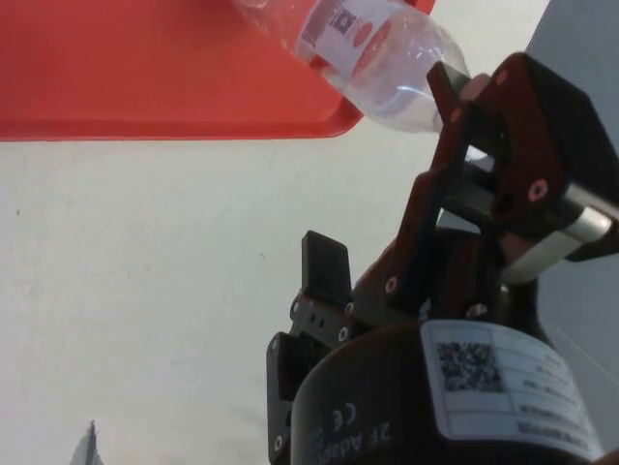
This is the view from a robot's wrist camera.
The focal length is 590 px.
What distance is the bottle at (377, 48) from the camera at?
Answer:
305 millimeters
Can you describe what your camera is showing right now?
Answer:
My black gripper is over a white surface, near a clear plastic bottle that lies partly over a red tray.
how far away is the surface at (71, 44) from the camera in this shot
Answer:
379 millimeters
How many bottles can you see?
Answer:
Just one.
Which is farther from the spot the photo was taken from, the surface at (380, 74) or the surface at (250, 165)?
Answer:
The surface at (250, 165)
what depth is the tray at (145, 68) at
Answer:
418 millimeters
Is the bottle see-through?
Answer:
Yes, it's clear.
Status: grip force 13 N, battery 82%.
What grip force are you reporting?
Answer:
13 N.
